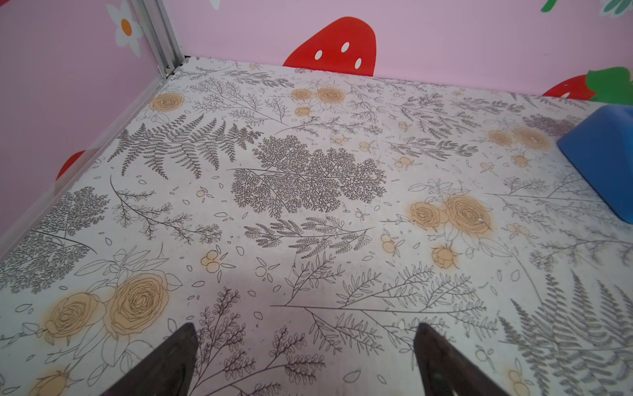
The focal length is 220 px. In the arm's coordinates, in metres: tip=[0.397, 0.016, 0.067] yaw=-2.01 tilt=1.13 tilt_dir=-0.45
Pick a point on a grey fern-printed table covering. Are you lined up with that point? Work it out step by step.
Grey fern-printed table covering: pixel (304, 211)
Where the gripper would land if lowered vertically: (307, 349)
Gap right in the picture ~ -0.003 m
Gap up in the picture ~ 0.098 m
Picture right, in the arm's axes = (cos(yaw), sin(yaw)) = (cos(-2.01), sin(-2.01)) = (-0.425, -0.905)
Picture up, in the arm's axes = (-sin(yaw), cos(yaw)) = (0.905, -0.425)
Move = gap right * picture right + gap up * picture up = -0.003 * (-0.425, -0.905) + 0.098 * (0.905, -0.425) = (0.090, -0.039) m
New position = tip + move = (0.397, 0.016) + (0.090, -0.039) = (0.487, -0.023) m
Distance to move = sqrt(0.090**2 + (-0.039)**2) = 0.098 m
Lined up (within 0.02 m)? 0.098 >= 0.02, so no
